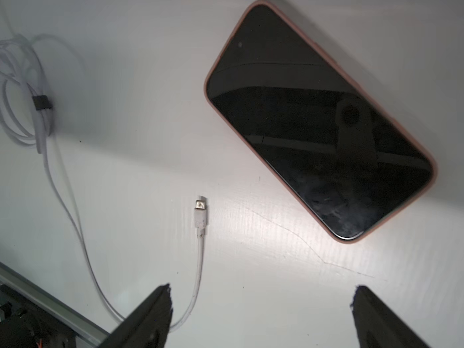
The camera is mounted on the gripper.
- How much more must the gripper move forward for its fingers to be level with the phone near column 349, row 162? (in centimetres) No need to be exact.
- 7 cm.
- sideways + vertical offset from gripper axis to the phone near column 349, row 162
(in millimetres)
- Right 54 mm; up 29 mm.
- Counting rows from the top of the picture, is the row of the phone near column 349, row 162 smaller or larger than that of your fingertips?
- Smaller.
